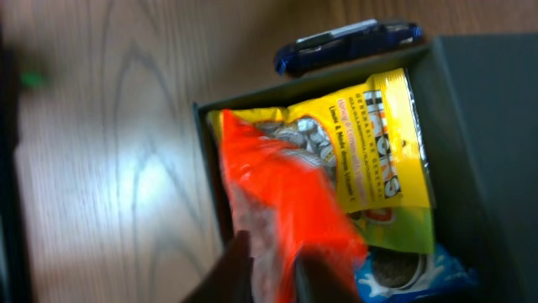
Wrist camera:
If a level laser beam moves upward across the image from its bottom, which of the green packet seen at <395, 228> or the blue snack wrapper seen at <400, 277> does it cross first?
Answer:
the blue snack wrapper
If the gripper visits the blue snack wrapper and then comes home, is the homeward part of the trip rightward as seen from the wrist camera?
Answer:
no
